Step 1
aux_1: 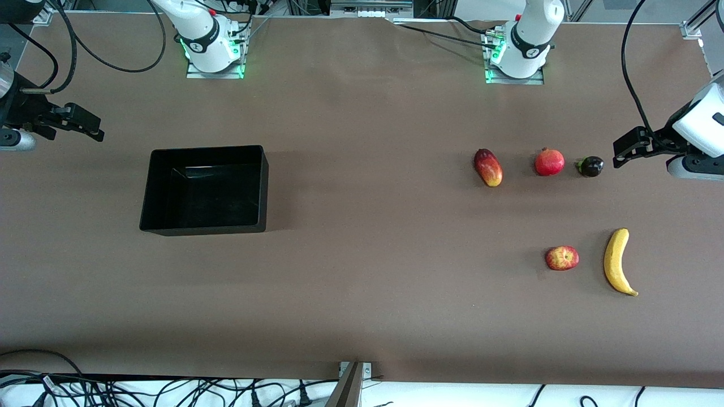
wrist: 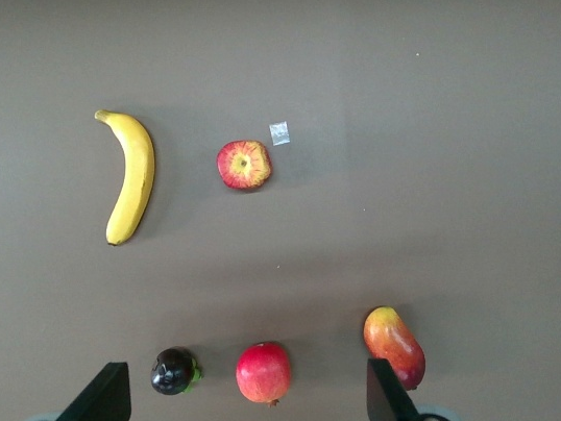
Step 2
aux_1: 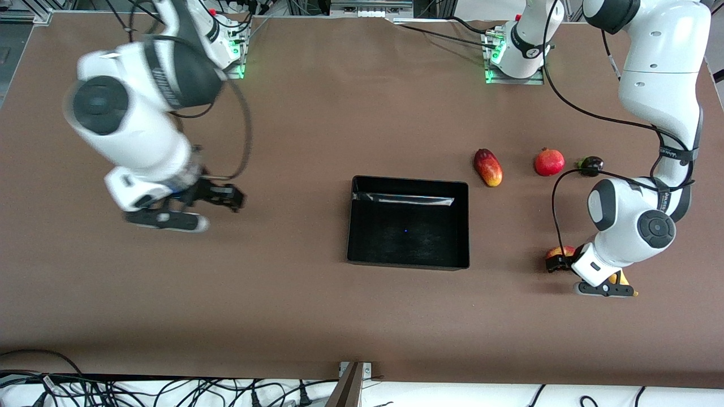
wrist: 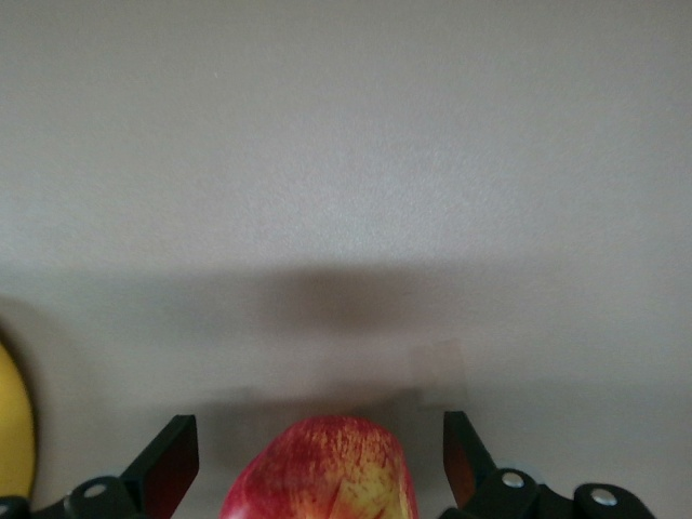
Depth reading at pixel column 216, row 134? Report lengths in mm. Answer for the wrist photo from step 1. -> Estimated at 573 millimetres.
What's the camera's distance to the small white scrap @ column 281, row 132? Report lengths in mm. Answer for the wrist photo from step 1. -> The small white scrap @ column 281, row 132 sits about 569 millimetres away.
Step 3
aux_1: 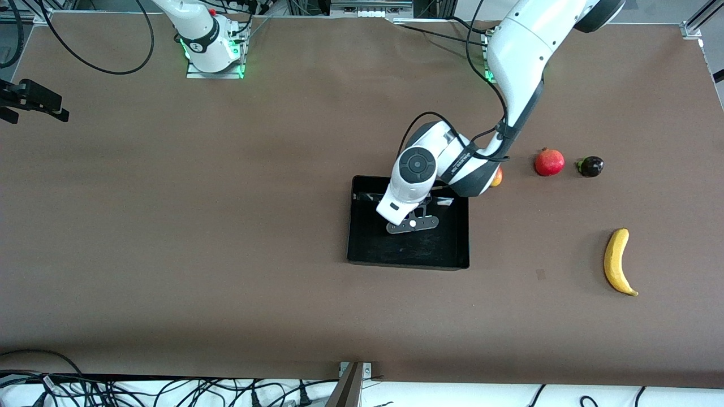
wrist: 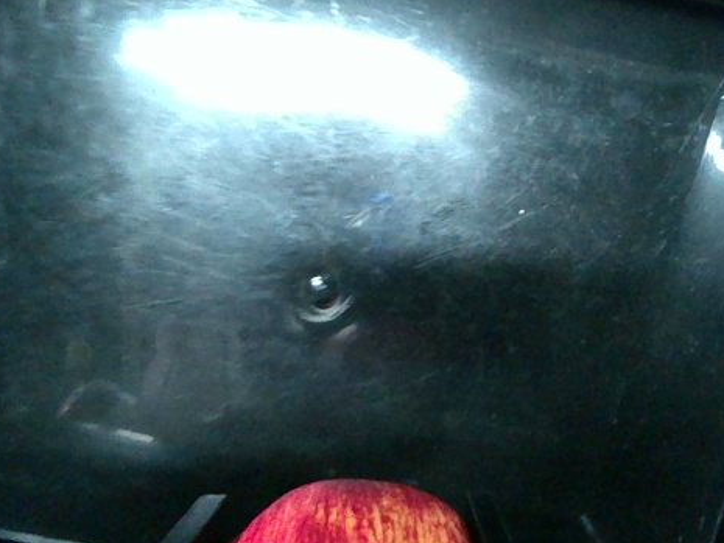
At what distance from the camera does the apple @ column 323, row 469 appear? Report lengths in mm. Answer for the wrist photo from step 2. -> The camera is 141 millimetres from the apple @ column 323, row 469.
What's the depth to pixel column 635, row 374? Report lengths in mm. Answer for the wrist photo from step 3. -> I'd estimate 193 millimetres.
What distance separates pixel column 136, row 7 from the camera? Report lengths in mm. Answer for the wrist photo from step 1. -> It's about 562 millimetres away.
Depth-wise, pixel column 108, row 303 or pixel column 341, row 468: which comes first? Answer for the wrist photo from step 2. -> That's pixel column 341, row 468.
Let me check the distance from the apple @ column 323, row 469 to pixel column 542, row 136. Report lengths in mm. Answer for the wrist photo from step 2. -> approx 161 millimetres
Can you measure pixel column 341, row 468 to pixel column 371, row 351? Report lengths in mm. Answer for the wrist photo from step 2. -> It's about 56 millimetres.
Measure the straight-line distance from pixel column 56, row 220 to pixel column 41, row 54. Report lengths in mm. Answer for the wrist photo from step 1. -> Roughly 238 millimetres in a straight line.
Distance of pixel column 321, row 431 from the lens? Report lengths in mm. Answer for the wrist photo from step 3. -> Around 201 millimetres.
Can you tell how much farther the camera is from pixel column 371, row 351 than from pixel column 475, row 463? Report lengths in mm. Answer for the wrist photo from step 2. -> I'd say 72 millimetres.
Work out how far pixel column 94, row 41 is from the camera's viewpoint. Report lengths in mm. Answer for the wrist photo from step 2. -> 185 millimetres from the camera.
